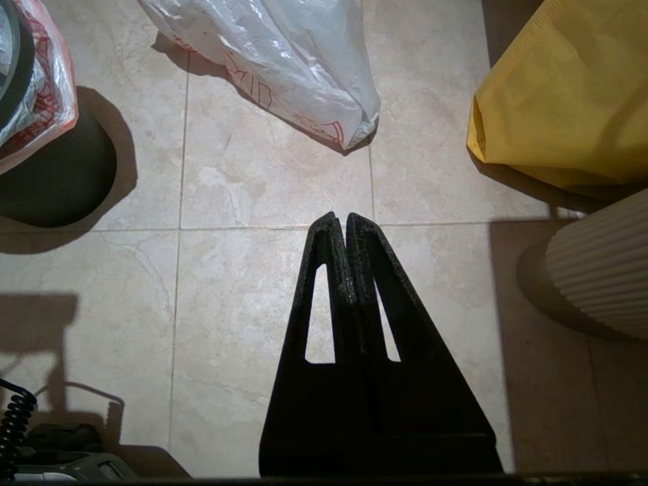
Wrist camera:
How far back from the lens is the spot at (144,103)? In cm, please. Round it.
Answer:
72 centimeters
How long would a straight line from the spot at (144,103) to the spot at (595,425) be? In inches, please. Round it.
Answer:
33 inches
